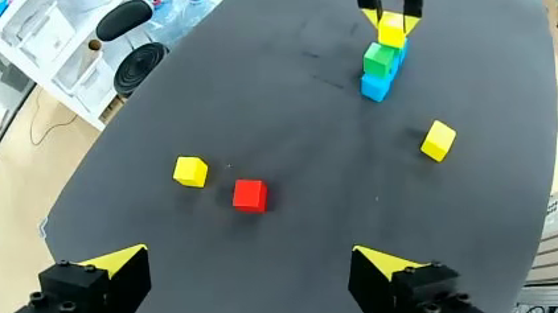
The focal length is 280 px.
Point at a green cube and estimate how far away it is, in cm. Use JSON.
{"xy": [381, 56], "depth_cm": 29.5}
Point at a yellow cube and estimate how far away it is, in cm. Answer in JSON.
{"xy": [437, 145], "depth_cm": 25.8}
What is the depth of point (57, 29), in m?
1.079
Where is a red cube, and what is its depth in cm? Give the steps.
Location: (251, 192)
Edges: (233, 196), (266, 196)
Span in pixels = 266 - 233 = 33 px
True span: about 3.7 cm
Distance = focal length * true span / span in pixels = 280 * 3.7 / 33 = 31.4 cm
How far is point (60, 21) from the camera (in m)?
1.070
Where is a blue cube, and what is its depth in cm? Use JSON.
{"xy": [374, 89], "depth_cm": 32.1}
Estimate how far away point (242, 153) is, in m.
0.364
